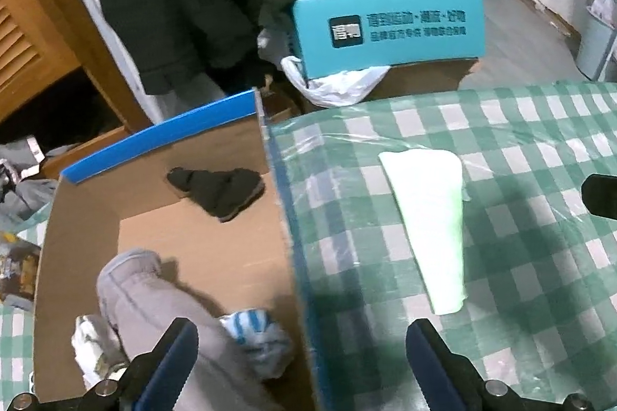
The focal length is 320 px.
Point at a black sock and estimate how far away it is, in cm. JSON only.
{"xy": [218, 188], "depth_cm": 29.8}
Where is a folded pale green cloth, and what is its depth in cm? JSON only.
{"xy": [431, 228], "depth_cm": 27.5}
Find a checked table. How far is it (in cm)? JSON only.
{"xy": [539, 259], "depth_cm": 25.9}
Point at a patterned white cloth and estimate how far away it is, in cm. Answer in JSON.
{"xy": [95, 349], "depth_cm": 20.2}
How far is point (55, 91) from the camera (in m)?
0.742
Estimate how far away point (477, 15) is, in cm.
40.3
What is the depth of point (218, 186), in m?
0.298
